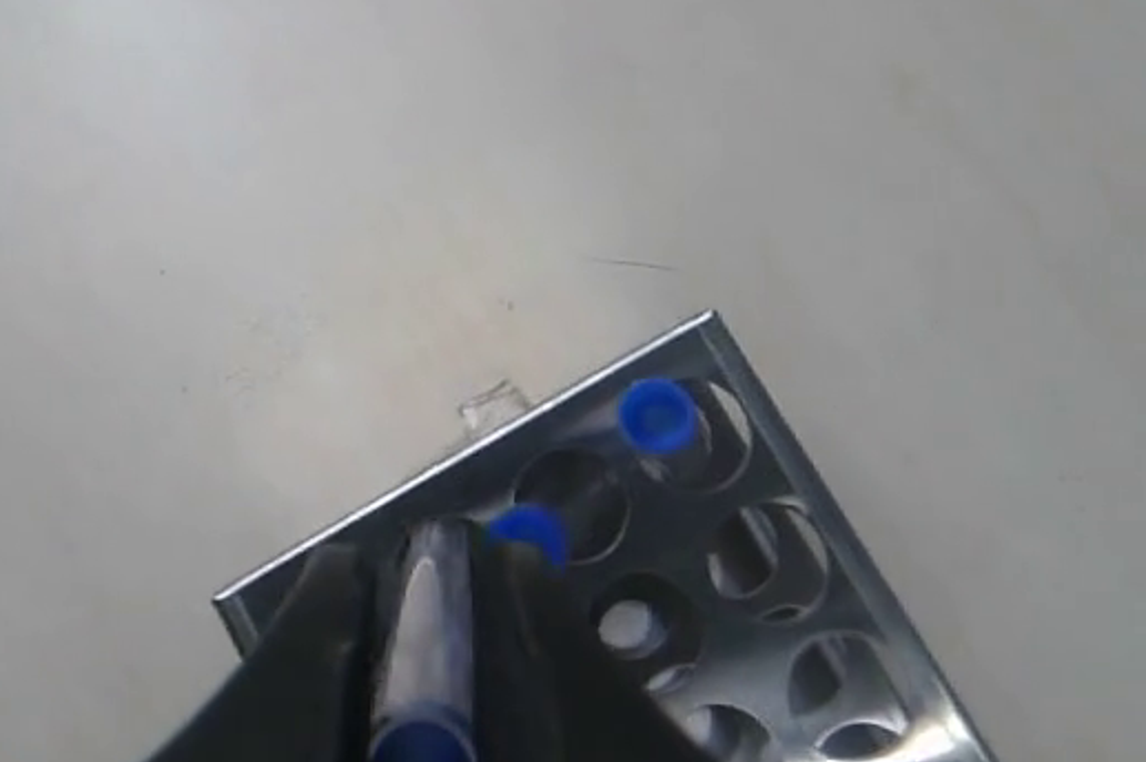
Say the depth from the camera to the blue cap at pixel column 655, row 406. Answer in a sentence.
I'd say 0.169 m.
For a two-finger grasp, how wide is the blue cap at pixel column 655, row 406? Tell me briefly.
Somewhere near 0.012 m.
